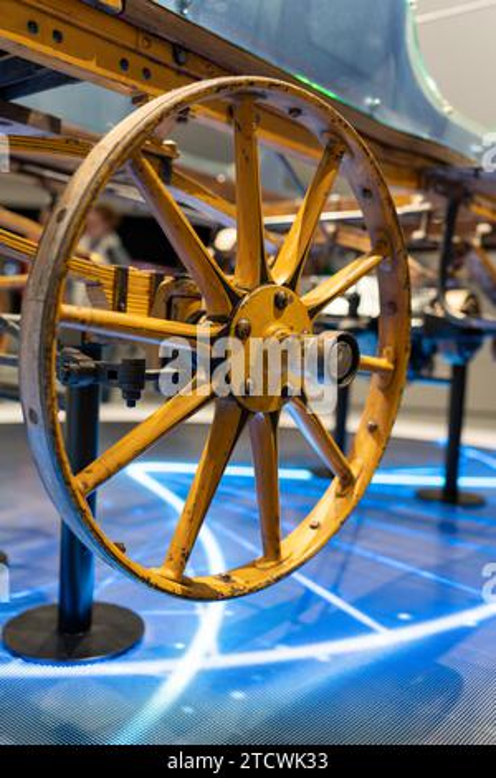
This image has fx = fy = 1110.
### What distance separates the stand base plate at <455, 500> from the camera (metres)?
3.047

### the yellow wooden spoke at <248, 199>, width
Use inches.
1.5

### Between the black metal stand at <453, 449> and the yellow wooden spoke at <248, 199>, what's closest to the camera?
yellow wooden spoke

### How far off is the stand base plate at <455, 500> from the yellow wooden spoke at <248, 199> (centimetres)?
147.8

